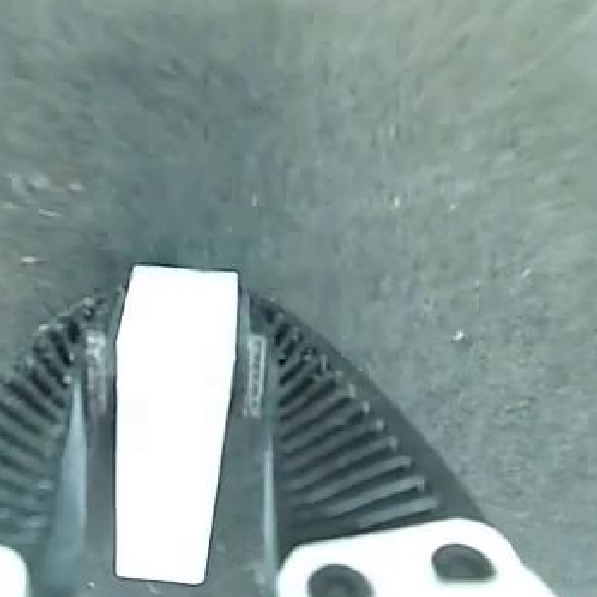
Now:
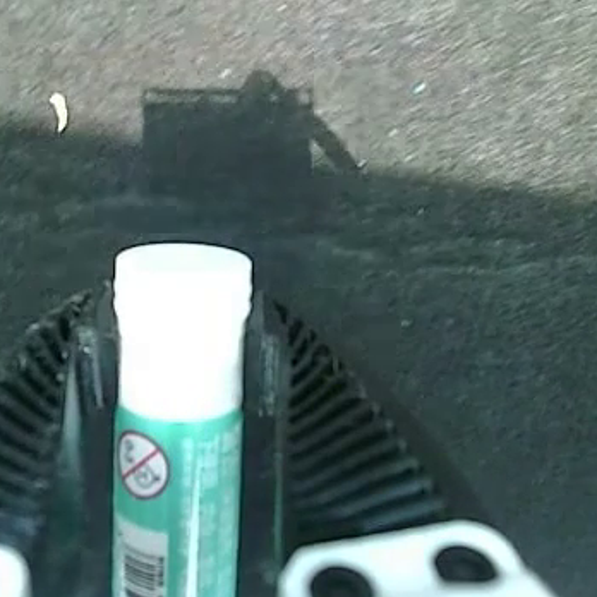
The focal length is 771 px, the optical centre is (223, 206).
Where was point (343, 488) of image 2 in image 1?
on the gripper
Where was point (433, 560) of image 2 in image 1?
on the gripper
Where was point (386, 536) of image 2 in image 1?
on the gripper
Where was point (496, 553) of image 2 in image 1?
on the gripper
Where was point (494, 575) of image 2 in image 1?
on the gripper
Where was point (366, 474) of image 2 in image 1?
on the gripper
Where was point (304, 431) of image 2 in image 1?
on the gripper
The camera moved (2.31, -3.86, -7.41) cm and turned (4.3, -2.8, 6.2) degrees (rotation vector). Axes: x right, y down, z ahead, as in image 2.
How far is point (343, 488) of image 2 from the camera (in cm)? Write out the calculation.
In image 1: it moves with the camera, so can't triangulate
Depth ≈ 9.1 cm
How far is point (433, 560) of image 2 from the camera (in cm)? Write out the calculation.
In image 1: it moves with the camera, so can't triangulate
Depth ≈ 7.6 cm
